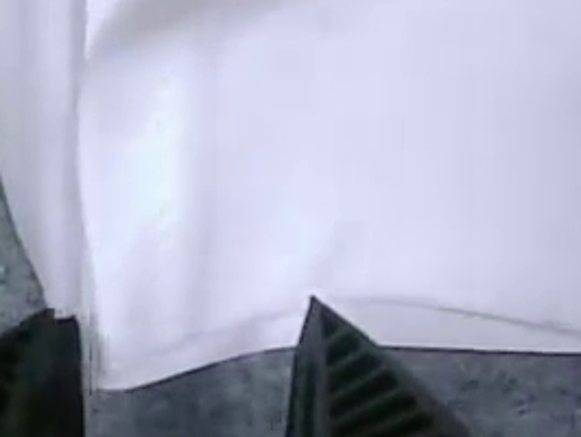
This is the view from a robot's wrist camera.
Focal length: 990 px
From where this photo was taken, how far away is the point at (191, 320) in cm?
Around 14.2 centimeters
What is the depth value of the point at (79, 245) in cm?
Around 13.4 centimeters
So how far away from us is the point at (341, 339) in this picture in cm?
Around 12.5 centimeters
How distant is the point at (7, 73) from the point at (79, 245) in cm?
Around 2.5 centimeters
